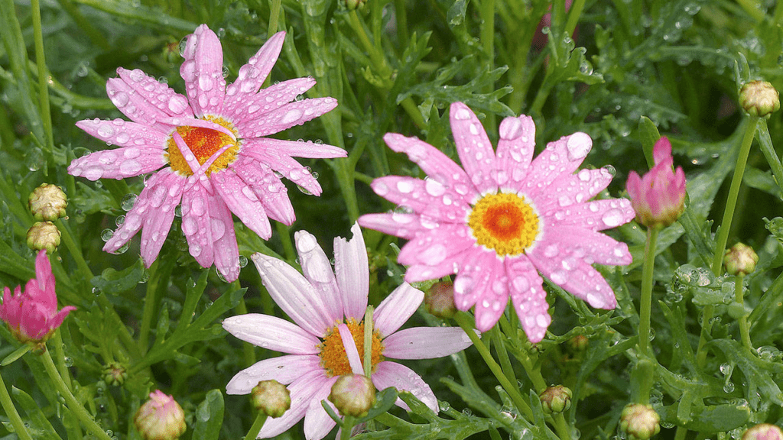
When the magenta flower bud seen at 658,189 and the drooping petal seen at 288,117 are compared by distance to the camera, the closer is the magenta flower bud.
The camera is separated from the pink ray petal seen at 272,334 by 25 centimetres.
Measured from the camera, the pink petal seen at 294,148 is 25 centimetres away.
